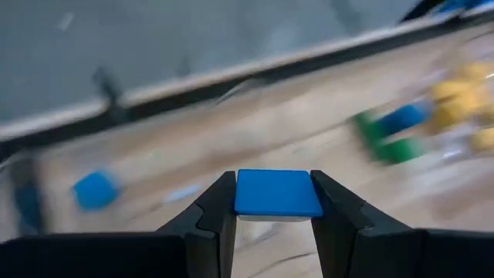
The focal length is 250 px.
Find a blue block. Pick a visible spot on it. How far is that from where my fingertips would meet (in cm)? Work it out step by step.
Where the fingertips would meet: at (271, 184), depth: about 11.0 cm
Blue block: at (278, 193), depth: about 8.7 cm
Ahead = object depth - fingertip depth = 8.7 - 11.0 = -2.3 cm
Right of the fingertips: about 0.0 cm
Down from the fingertips: about -0.1 cm
Total distance = sqrt(ahead^2 + right^2 + down^2) = sqrt((-2.3)^2 + 0.0^2 + (-0.1)^2) = 2.3 cm
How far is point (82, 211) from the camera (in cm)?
28.2
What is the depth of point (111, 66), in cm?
125.3
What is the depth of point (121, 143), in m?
0.309
